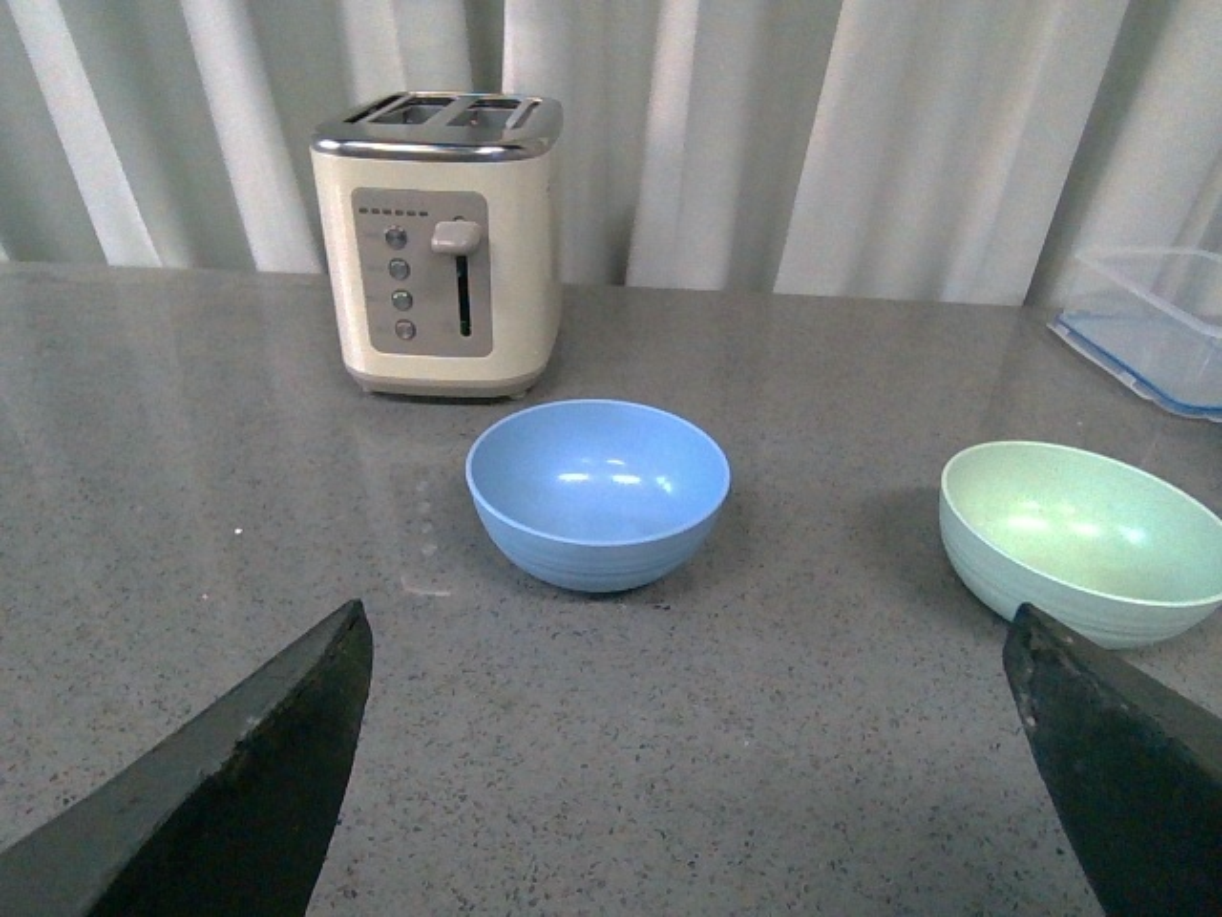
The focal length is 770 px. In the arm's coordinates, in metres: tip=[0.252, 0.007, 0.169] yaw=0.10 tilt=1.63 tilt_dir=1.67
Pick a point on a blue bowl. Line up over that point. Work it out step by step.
Blue bowl: at (598, 493)
Spot straight below the gripper: below the picture
Offset right in the picture ≈ -0.010 m
Offset up in the picture ≈ 0.309 m
Picture right, in the arm's axes = (cos(yaw), sin(yaw)) = (cos(0.10), sin(0.10)) = (0.995, 0.100)
Picture up, in the arm's axes = (-sin(yaw), cos(yaw)) = (-0.100, 0.995)
Move = offset right × picture right + offset up × picture up = -0.010 × (0.995, 0.100) + 0.309 × (-0.100, 0.995) = (-0.041, 0.306) m
New position = tip + move = (0.252, 0.007) + (-0.041, 0.306) = (0.211, 0.313) m
Length of the move = √((-0.041)² + 0.306²) = 0.309 m
Lined up before the move (within 0.02 m)? 0.309 ≥ 0.02, so no
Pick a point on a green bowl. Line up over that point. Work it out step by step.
Green bowl: at (1077, 539)
Spot straight below the gripper: below the picture
Offset right in the picture ≈ 0.251 m
Offset up in the picture ≈ 0.269 m
Picture right, in the arm's axes = (cos(yaw), sin(yaw)) = (cos(0.10), sin(0.10)) = (0.995, 0.100)
Picture up, in the arm's axes = (-sin(yaw), cos(yaw)) = (-0.100, 0.995)
Move = offset right × picture right + offset up × picture up = 0.251 × (0.995, 0.100) + 0.269 × (-0.100, 0.995) = (0.223, 0.293) m
New position = tip + move = (0.252, 0.007) + (0.223, 0.293) = (0.475, 0.300) m
Length of the move = √(0.223² + 0.293²) = 0.368 m
Lined up before the move (within 0.02 m)? 0.368 ≥ 0.02, so no
